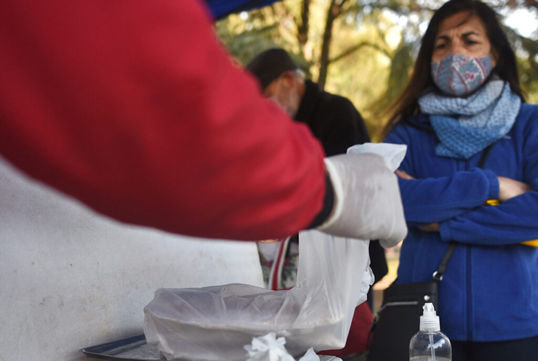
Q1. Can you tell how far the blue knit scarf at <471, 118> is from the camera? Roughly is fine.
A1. 190 centimetres.

